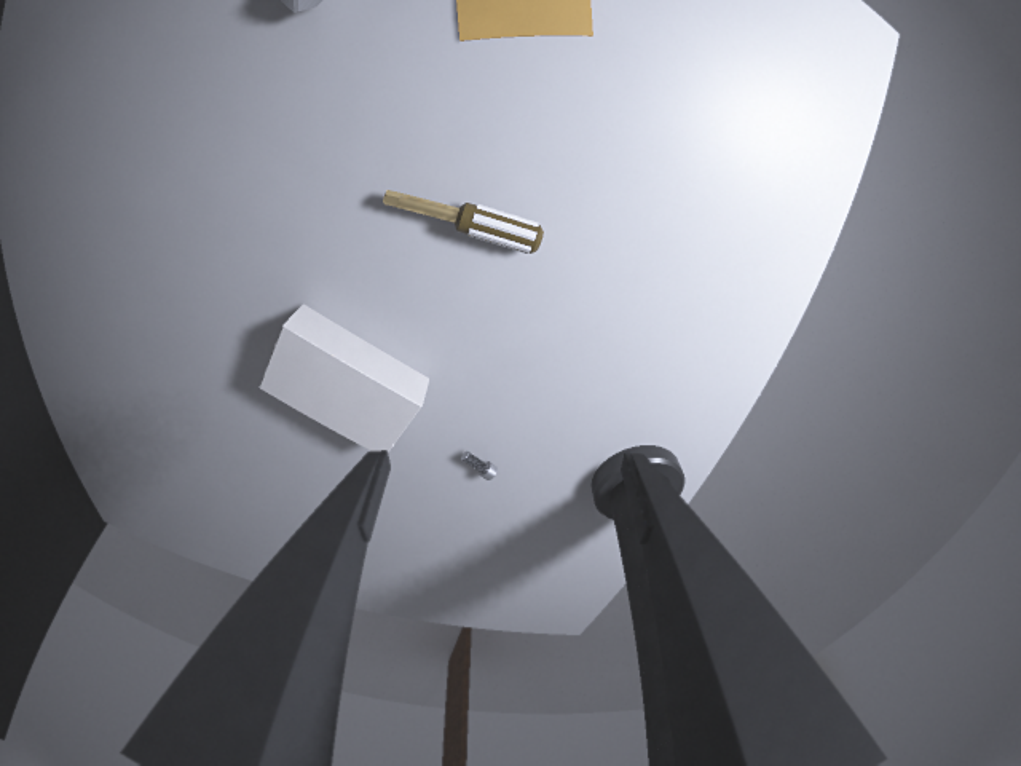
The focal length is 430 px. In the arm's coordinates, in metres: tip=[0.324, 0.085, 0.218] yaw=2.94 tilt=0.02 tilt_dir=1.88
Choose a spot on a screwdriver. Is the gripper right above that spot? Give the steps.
Screwdriver: at (476, 221)
Spot straight below the gripper: (505, 255)
Gap right in the image ≈ -0.018 m
Gap up in the image ≈ 0.028 m
Image right, in the arm's axes = (cos(yaw), sin(yaw)) = (cos(2.94), sin(2.94)) = (-0.980, 0.200)
Image up, in the arm's axes = (-sin(yaw), cos(yaw)) = (-0.200, -0.980)
Move = gap right × image right + gap up × image up = -0.018 × (-0.980, 0.200) + 0.028 × (-0.200, -0.980) = (0.012, -0.031) m
Target = tip + move = (0.324, 0.085) + (0.012, -0.031) = (0.336, 0.054) m
Length of the move = √(0.012² + (-0.031)²) = 0.033 m
Lined up (within 0.02 m)? 0.033 ≥ 0.02, so no
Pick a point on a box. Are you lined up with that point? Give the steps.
Box: at (343, 380)
Spot straight below the gripper: (505, 255)
Gap right in the image ≈ -0.114 m
Gap up in the image ≈ -0.076 m
Image right, in the arm's axes = (cos(yaw), sin(yaw)) = (cos(2.94), sin(2.94)) = (-0.980, 0.200)
Image up, in the arm's axes = (-sin(yaw), cos(yaw)) = (-0.200, -0.980)
Move = gap right × image right + gap up × image up = -0.114 × (-0.980, 0.200) + (-0.076) × (-0.200, -0.980) = (0.127, 0.052) m
Target = tip + move = (0.324, 0.085) + (0.127, 0.052) = (0.451, 0.137) m
Length of the move = √(0.127² + 0.052²) = 0.137 m
Lined up (within 0.02 m)? 0.137 ≥ 0.02, so no
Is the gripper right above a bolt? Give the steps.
Bolt: at (484, 466)
Spot straight below the gripper: (505, 255)
Gap right in the image ≈ -0.018 m
Gap up in the image ≈ -0.183 m
Image right, in the arm's axes = (cos(yaw), sin(yaw)) = (cos(2.94), sin(2.94)) = (-0.980, 0.200)
Image up, in the arm's axes = (-sin(yaw), cos(yaw)) = (-0.200, -0.980)
Move = gap right × image right + gap up × image up = -0.018 × (-0.980, 0.200) + (-0.183) × (-0.200, -0.980) = (0.054, 0.176) m
Target = tip + move = (0.324, 0.085) + (0.054, 0.176) = (0.378, 0.261) m
Length of the move = √(0.054² + 0.176²) = 0.184 m
Lined up (within 0.02 m)? 0.184 ≥ 0.02, so no
